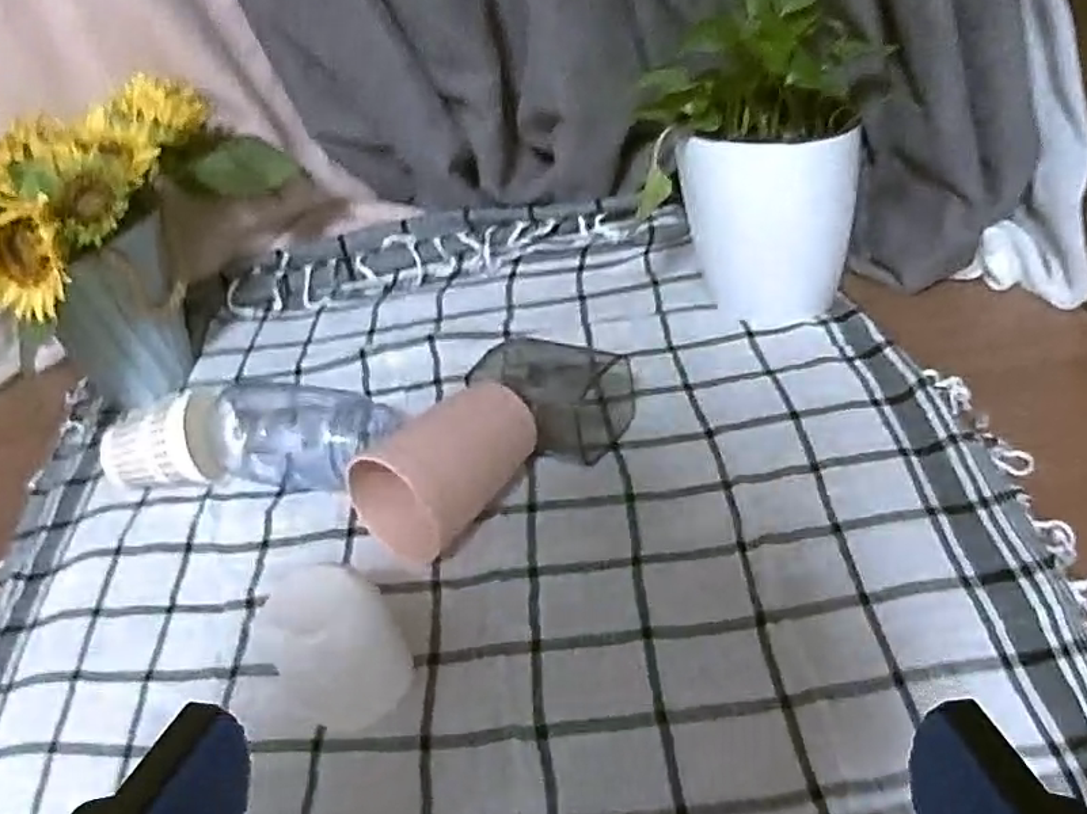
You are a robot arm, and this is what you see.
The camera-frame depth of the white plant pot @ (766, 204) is 54.8 cm.
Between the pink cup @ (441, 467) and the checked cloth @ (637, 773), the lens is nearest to the checked cloth.
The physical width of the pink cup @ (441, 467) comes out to 6.5 cm.
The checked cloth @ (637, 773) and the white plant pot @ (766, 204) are 38.7 cm apart.
